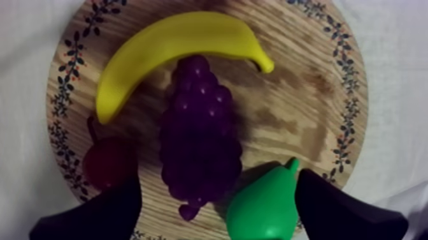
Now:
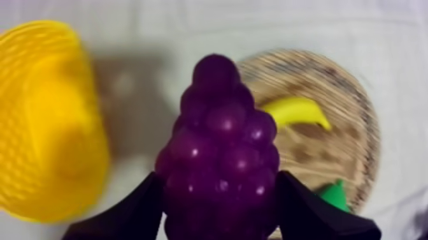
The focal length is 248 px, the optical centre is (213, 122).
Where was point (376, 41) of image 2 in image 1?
out of view
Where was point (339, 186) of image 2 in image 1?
[289, 170]
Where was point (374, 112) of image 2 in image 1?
[361, 55]
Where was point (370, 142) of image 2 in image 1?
[351, 104]
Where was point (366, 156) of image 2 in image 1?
[343, 125]
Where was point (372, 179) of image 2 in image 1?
[350, 162]
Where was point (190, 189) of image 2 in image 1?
moved
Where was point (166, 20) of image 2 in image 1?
out of view
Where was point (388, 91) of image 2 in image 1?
[384, 28]
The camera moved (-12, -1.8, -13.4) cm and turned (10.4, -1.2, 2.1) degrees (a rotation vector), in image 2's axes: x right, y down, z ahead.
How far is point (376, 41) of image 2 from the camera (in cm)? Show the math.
Same point in image 1: out of view, so can't triangulate
Depth by eye ≈ 35.4 cm
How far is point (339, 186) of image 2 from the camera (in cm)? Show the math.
Same point in image 1: (289, 170)
Lens distortion: too large to triangulate
Depth by eye ≈ 34.5 cm
